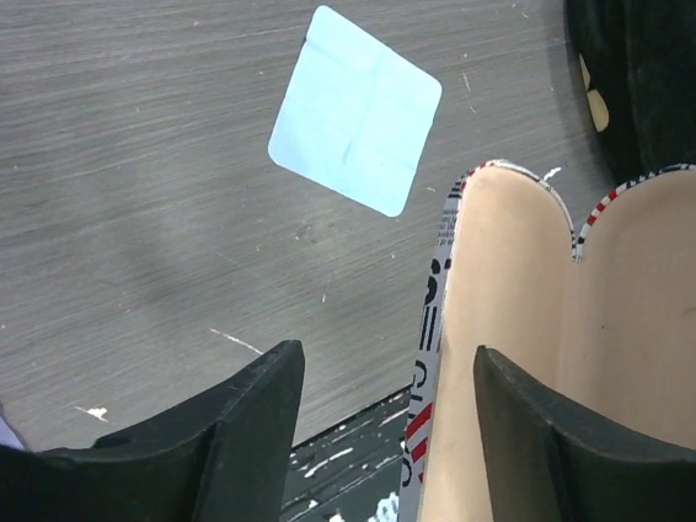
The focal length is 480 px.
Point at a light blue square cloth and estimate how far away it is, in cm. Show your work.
Position in the image: (357, 116)
Opposite edges: (331, 188), (382, 45)
Span in pixels = √((382 - 331)² + (188 - 45)²) = 152 px
True span ≈ 13.7 cm
Distance = focal length × true span / span in pixels = 480 × 13.7 / 152 = 43.3 cm
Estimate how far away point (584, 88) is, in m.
0.56
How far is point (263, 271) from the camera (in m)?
0.39
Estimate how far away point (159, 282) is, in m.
0.35
